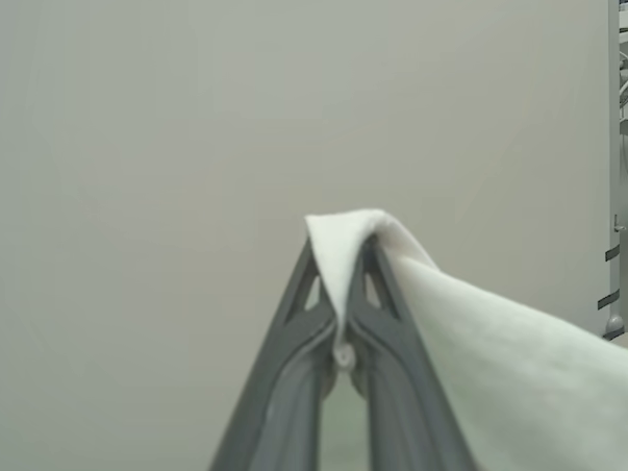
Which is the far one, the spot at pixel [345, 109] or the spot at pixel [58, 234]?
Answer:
the spot at pixel [345, 109]
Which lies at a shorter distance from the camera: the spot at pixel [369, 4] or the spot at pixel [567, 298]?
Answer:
the spot at pixel [369, 4]
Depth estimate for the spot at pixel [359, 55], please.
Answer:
584 mm
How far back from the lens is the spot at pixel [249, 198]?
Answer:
575 mm
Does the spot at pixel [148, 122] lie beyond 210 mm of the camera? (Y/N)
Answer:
Y
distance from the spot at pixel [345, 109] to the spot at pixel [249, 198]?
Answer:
154 mm
